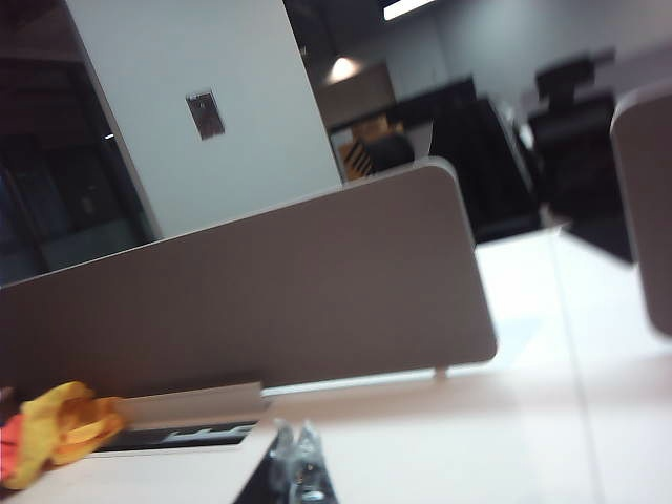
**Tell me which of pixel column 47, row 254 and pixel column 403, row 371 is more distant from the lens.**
pixel column 47, row 254

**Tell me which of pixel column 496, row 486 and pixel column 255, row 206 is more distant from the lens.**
pixel column 255, row 206

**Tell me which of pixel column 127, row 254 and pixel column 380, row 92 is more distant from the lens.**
pixel column 380, row 92

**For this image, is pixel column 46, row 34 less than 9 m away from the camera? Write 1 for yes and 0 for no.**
1

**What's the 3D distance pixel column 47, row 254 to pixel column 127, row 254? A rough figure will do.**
4.4 m

